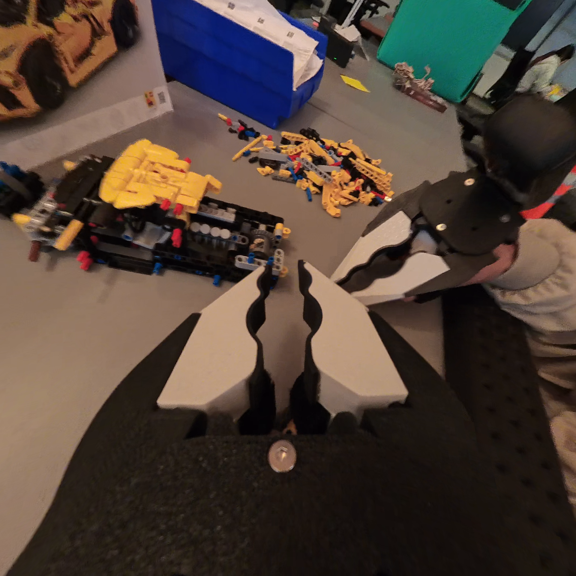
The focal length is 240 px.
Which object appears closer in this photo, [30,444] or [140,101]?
[30,444]

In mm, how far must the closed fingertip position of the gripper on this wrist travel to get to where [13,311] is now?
183

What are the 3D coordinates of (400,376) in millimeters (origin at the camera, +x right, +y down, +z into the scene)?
(33, 26, 71)

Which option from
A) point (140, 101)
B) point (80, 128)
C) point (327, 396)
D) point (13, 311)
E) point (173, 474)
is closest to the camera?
point (173, 474)

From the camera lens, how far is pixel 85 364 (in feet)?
0.51

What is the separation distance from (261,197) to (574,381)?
0.42m

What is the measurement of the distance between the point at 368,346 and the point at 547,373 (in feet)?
1.22

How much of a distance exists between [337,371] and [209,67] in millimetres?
480

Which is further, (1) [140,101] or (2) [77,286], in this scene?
(1) [140,101]

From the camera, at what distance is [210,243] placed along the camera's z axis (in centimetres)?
21.8

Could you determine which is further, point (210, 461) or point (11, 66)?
point (11, 66)

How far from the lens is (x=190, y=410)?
0.203ft

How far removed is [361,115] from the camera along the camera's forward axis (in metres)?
0.58

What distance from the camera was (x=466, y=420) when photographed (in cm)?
6.1

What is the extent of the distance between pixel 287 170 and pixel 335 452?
34.5 centimetres

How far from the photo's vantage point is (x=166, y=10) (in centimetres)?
32.7

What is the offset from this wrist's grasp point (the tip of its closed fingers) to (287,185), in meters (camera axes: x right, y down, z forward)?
(-0.001, -0.125, 0.177)

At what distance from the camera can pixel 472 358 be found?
234 mm

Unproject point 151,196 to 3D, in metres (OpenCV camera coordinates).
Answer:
(-0.091, -0.061, 0.162)

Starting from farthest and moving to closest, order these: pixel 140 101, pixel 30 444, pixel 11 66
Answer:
pixel 140 101, pixel 11 66, pixel 30 444

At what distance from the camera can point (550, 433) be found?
0.696ft

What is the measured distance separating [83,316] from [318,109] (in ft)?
1.86

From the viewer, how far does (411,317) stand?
26.6 cm

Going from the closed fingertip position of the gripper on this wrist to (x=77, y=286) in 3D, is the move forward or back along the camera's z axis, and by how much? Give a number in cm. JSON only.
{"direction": "forward", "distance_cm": 2.6}

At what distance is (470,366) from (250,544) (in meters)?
0.26

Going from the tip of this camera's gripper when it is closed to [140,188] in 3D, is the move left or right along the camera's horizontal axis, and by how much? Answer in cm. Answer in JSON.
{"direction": "left", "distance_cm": 10.0}

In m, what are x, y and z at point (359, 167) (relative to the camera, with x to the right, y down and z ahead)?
(0.111, -0.187, 0.375)
